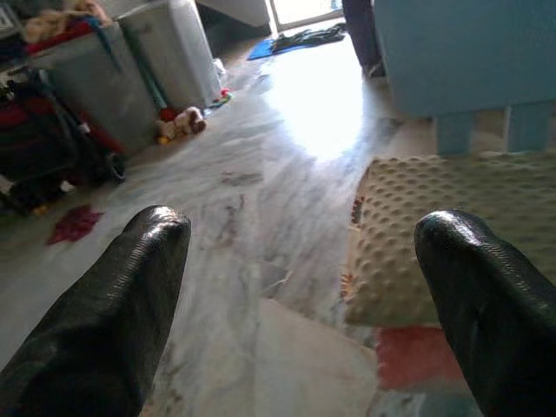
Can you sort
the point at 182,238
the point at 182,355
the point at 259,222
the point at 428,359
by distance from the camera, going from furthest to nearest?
the point at 259,222 > the point at 182,355 > the point at 428,359 > the point at 182,238

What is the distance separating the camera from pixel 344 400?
0.685 m

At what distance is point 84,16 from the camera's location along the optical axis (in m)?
1.492

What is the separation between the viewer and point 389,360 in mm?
355

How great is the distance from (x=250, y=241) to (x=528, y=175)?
771mm

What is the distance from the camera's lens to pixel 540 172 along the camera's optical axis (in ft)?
1.354

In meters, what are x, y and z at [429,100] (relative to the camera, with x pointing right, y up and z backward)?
(0.195, 0.144, -0.470)

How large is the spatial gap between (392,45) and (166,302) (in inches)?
18.07

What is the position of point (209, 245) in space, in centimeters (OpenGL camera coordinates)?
(-22.6, -11.4, -110.3)

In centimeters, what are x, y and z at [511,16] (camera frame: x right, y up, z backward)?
(26.1, 21.9, -40.5)

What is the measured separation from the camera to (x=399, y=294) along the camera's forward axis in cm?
34.2

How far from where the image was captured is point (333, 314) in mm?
826

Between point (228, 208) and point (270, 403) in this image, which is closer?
point (270, 403)

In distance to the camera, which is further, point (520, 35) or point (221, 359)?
point (221, 359)

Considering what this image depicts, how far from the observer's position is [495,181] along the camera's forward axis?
0.423 metres

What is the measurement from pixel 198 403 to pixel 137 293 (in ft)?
2.658

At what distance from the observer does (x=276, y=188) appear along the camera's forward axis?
48.45 inches

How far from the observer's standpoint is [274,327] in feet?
2.748

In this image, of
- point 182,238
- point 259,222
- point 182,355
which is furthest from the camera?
point 259,222

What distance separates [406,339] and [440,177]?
21.4cm

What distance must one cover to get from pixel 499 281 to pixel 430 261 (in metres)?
0.027

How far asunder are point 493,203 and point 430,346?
173 mm

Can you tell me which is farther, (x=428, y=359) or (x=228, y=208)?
(x=228, y=208)
